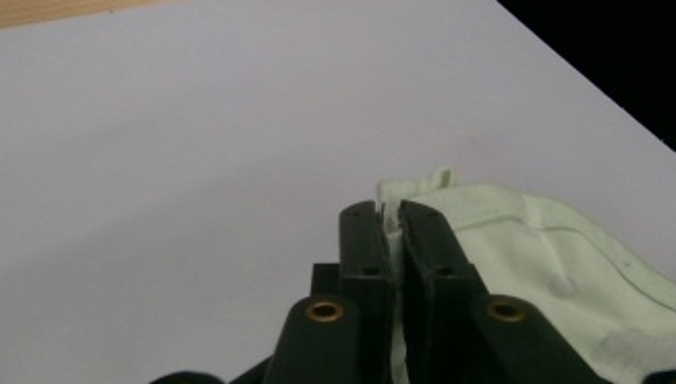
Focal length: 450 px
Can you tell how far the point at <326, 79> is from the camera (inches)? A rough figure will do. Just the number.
14
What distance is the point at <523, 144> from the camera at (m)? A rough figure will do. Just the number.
0.38
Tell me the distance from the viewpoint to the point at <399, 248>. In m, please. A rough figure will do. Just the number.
0.09
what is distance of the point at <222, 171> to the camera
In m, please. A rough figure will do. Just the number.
0.28
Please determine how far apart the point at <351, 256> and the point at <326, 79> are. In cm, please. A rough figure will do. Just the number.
29
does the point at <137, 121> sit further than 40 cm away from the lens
no
